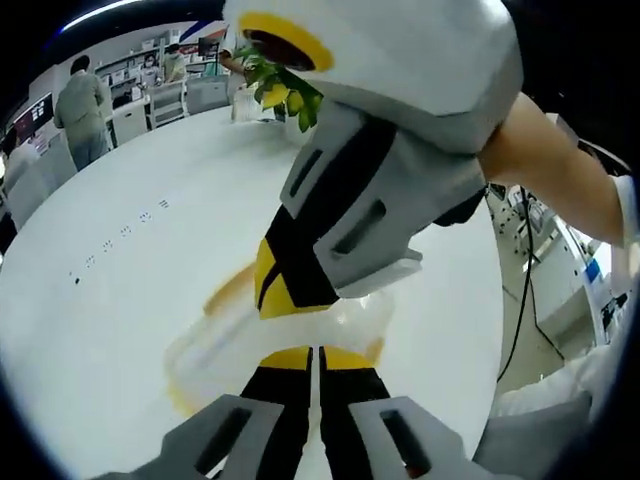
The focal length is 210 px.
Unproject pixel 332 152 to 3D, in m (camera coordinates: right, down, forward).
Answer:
(0.007, -0.041, 0.084)

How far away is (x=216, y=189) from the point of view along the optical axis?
33.2 cm

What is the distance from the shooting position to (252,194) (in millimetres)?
336

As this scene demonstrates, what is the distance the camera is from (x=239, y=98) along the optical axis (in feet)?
1.790

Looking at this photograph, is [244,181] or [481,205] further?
[481,205]

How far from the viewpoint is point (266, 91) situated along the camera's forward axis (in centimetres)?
32.6

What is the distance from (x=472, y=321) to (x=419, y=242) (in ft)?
0.529

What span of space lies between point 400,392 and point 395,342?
59 mm

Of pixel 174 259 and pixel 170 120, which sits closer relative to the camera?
pixel 174 259

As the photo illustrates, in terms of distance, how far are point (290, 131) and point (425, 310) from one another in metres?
0.504

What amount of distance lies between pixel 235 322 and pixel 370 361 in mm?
145

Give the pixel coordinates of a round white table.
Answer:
(130, 260)

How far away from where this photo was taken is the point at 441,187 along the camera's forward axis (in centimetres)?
4.6

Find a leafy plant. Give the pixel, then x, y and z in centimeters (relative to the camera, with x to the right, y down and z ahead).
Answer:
(283, 90), at (-6.4, -30.7, 32.6)

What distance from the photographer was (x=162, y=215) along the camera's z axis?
0.272 meters

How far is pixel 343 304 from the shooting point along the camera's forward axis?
234 mm

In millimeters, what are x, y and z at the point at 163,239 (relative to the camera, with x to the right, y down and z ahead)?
(-217, -12, 244)

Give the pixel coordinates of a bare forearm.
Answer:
(560, 170)

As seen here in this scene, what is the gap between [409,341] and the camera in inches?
8.35

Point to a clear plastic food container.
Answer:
(300, 335)

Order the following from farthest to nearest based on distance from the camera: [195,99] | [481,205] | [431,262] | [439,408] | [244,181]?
1. [195,99]
2. [481,205]
3. [244,181]
4. [431,262]
5. [439,408]
